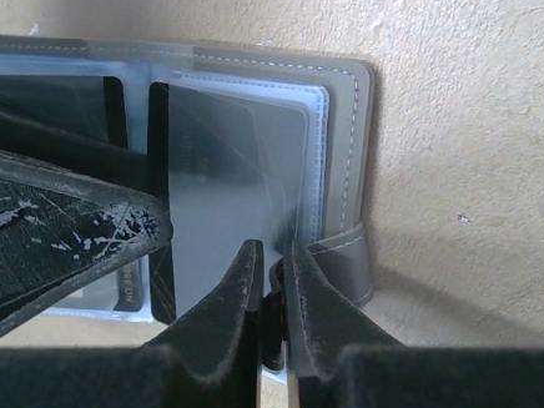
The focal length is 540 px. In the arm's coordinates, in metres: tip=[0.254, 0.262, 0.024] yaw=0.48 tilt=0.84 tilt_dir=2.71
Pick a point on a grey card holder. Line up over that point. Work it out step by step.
Grey card holder: at (263, 80)
Going straight down, the gripper lands at: (302, 235)
Error right in the image ~ -0.010 m
Error up in the image ~ 0.044 m
Image right, in the arm's axes = (cos(yaw), sin(yaw)) = (cos(0.48), sin(0.48)) = (0.887, 0.462)
Image up, in the arm's axes = (-sin(yaw), cos(yaw)) = (-0.462, 0.887)
Move = error right * image right + error up * image up = -0.010 * (0.887, 0.462) + 0.044 * (-0.462, 0.887) = (-0.029, 0.034) m
New position = tip + move = (0.254, 0.262) + (-0.029, 0.034) = (0.225, 0.296) m
Length of the move = sqrt((-0.029)**2 + 0.034**2) = 0.045 m
Already lined up (within 0.02 m)? 0.045 >= 0.02, so no
